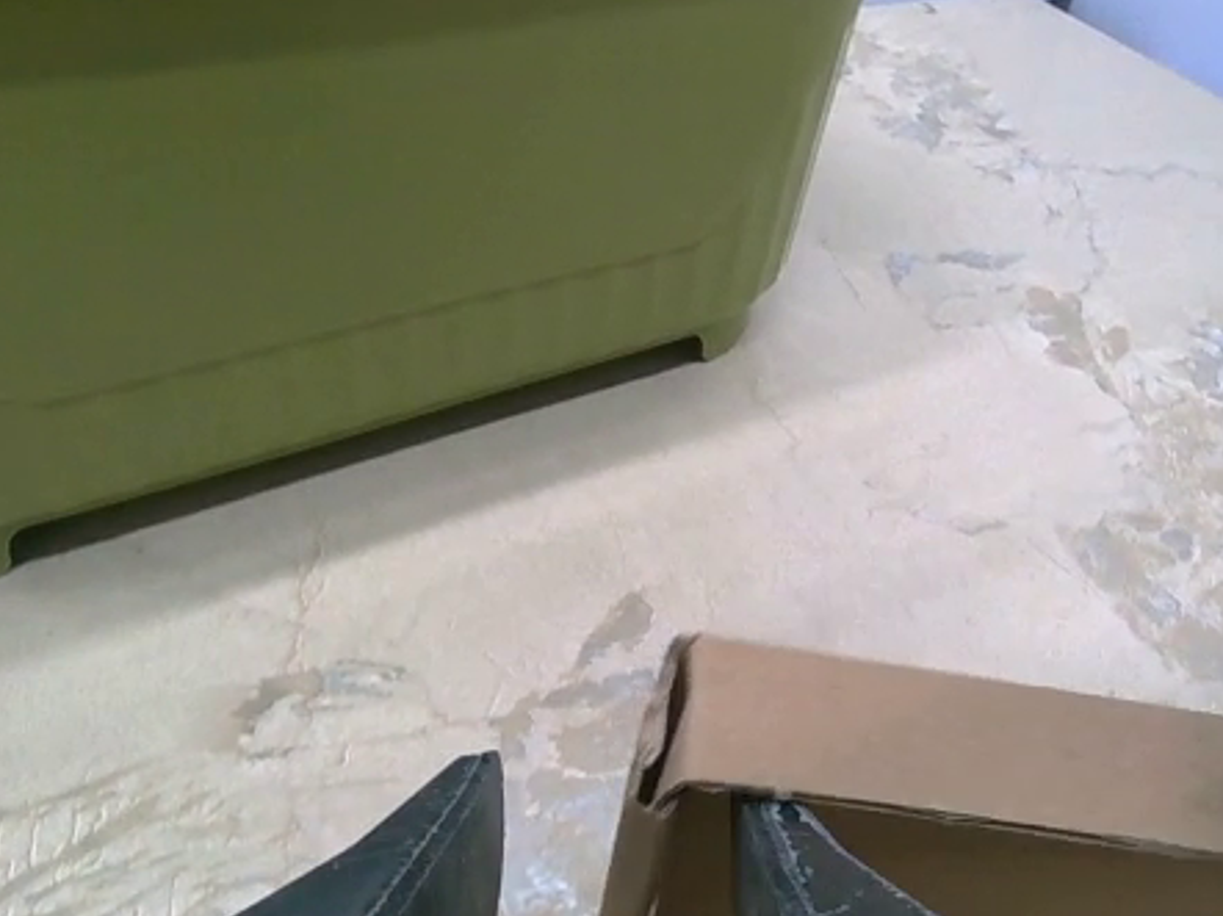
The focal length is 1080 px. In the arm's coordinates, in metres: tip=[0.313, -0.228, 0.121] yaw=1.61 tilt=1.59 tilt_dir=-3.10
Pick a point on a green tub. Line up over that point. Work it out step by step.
Green tub: at (145, 214)
Where the gripper would land: (616, 787)
Error right in the picture ≈ -0.108 m
Error up in the picture ≈ 0.144 m
Picture right, in the arm's axes = (cos(yaw), sin(yaw)) = (cos(1.61), sin(1.61)) = (-0.039, 0.999)
Picture up, in the arm's axes = (-sin(yaw), cos(yaw)) = (-0.999, -0.039)
Move = error right × picture right + error up × picture up = -0.108 × (-0.039, 0.999) + 0.144 × (-0.999, -0.039) = (-0.140, -0.114) m
Target = tip + move = (0.313, -0.228) + (-0.140, -0.114) = (0.173, -0.342) m
Length of the move = √((-0.140)² + (-0.114)²) = 0.181 m
Already lined up (within 0.02 m)? 0.181 ≥ 0.02, so no
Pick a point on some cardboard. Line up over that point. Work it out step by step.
Cardboard: at (1097, 837)
Where the gripper would land: (616, 787)
Error right in the picture ≈ 0.060 m
Error up in the picture ≈ -0.013 m
Picture right, in the arm's axes = (cos(yaw), sin(yaw)) = (cos(1.61), sin(1.61)) = (-0.039, 0.999)
Picture up, in the arm's axes = (-sin(yaw), cos(yaw)) = (-0.999, -0.039)
Move = error right × picture right + error up × picture up = 0.060 × (-0.039, 0.999) + (-0.013) × (-0.999, -0.039) = (0.011, 0.060) m
Target = tip + move = (0.313, -0.228) + (0.011, 0.060) = (0.324, -0.168) m
Length of the move = √(0.011² + 0.060²) = 0.061 m
Already lined up (within 0.02 m)? 0.061 ≥ 0.02, so no
